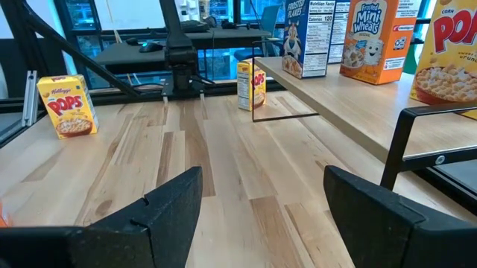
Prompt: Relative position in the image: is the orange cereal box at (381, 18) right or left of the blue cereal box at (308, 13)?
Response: right

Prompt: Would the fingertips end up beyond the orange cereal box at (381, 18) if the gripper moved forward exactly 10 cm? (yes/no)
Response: no

